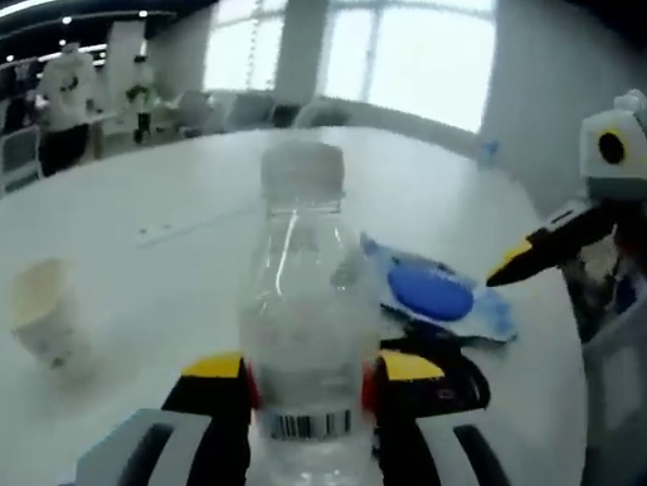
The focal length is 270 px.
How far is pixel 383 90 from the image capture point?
2.18 meters

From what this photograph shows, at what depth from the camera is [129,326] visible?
0.19m

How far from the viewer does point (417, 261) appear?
1.085 feet

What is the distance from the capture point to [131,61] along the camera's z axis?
3.15m

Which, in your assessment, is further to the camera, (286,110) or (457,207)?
(286,110)

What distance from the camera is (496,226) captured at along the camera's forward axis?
1.726 feet

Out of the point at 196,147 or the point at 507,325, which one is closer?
the point at 507,325

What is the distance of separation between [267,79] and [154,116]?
1462 mm

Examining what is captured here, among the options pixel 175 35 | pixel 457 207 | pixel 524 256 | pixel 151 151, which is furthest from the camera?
pixel 175 35

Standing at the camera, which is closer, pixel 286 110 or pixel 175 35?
pixel 286 110

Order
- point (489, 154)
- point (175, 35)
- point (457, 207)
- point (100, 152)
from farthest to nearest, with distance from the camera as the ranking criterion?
point (175, 35) > point (100, 152) > point (489, 154) > point (457, 207)

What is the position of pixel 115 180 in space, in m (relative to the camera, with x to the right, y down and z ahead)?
(-0.473, -0.142, 0.460)

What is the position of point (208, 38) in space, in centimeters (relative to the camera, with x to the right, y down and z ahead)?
(-184.1, -336.6, 312.1)

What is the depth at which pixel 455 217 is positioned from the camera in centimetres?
52.2

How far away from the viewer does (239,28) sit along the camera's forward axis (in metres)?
2.76

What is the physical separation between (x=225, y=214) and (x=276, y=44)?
10.726 feet

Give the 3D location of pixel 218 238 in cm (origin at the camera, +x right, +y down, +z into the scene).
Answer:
(-13.7, -0.6, 33.0)

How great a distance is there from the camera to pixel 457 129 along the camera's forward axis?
191.9 centimetres

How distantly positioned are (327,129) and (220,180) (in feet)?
3.38

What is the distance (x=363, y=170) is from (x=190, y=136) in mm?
2117

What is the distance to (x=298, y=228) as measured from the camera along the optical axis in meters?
0.09

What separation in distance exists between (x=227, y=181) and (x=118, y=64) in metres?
5.39

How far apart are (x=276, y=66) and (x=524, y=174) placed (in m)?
2.91
